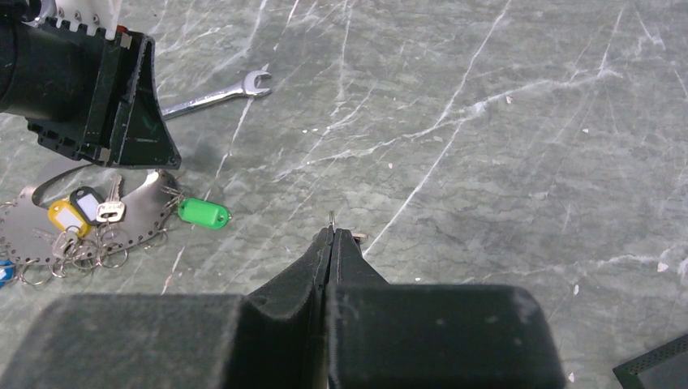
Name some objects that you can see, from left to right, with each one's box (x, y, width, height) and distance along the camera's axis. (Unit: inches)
1. curved gray metal plate: [0, 158, 178, 107], 13.2 in
2. silver key: [33, 229, 47, 30], 13.0 in
3. yellow key tag: [47, 199, 43, 38], 13.1 in
4. metal key ring: [66, 239, 33, 23], 12.8 in
5. black key tag: [69, 186, 36, 40], 13.2 in
6. metal key ring: [95, 221, 34, 26], 13.1 in
7. silver key: [97, 174, 29, 49], 13.1 in
8. silver wrench: [161, 71, 111, 49], 14.7 in
9. green key tag: [178, 199, 53, 30], 12.7 in

